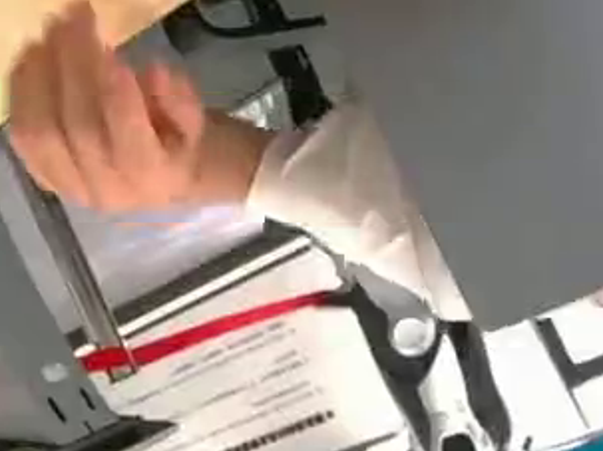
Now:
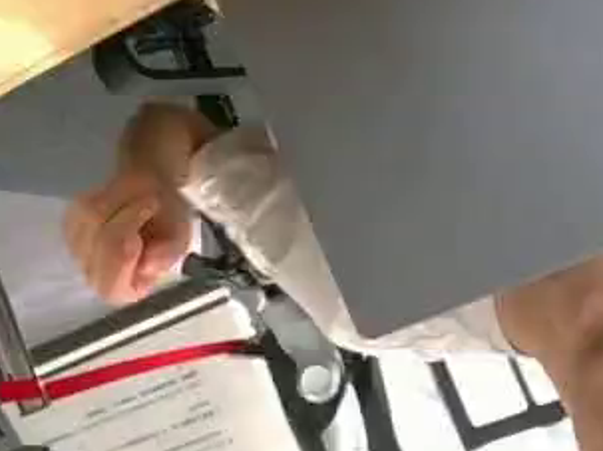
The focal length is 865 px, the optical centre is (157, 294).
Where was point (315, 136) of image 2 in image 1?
[414, 112]
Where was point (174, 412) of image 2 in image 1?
[262, 363]
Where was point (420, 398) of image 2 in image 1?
[520, 344]
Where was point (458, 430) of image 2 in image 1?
[558, 367]
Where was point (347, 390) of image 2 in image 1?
[442, 342]
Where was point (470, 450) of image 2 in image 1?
[571, 387]
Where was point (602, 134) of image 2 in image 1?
out of view
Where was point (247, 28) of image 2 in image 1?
out of view
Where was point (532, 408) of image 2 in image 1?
out of view
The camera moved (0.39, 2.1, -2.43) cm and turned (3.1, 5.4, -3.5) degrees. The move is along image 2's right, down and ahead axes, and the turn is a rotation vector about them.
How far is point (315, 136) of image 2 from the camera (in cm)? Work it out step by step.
Match in image 1: (414, 112)
Lens distortion: small
Without the rotation = (414, 112) rotated by (-3.1, -5.4, 3.5) degrees = (334, 177)
Shift in y = 177 − 136 = 41 px
Pixels from centre = 177 − 294 = -117 px
Depth = (focal length × move down − pixels from centre × move ahead) ÷ shift = (865 × 2.1 − (-117) × (-2.43)) ÷ 41 = (1816.5 − 284.31) ÷ 41 = 1532.19 ÷ 41 = 37.4 cm
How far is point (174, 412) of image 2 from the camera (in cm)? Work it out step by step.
Match in image 1: (262, 363)
Lens distortion: small
Without the rotation = (262, 363) rotated by (-3.1, -5.4, 3.5) degrees = (175, 414)
Shift in y = 414 − 412 = 2 px, too small to triangulate
Depth ≈ 577.8 cm
